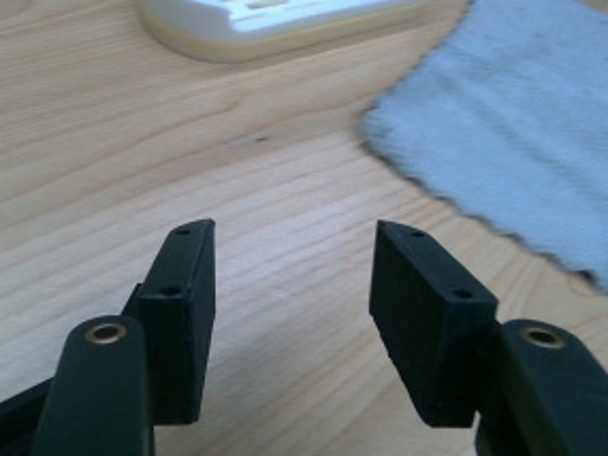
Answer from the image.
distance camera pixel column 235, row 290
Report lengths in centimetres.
14.0 centimetres
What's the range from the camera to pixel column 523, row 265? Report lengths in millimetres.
180 millimetres
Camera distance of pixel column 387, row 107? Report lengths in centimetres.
21.0 centimetres
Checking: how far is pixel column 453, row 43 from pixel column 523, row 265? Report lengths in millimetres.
137 millimetres
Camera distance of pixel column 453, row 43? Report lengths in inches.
10.1 inches
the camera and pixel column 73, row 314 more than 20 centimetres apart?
no
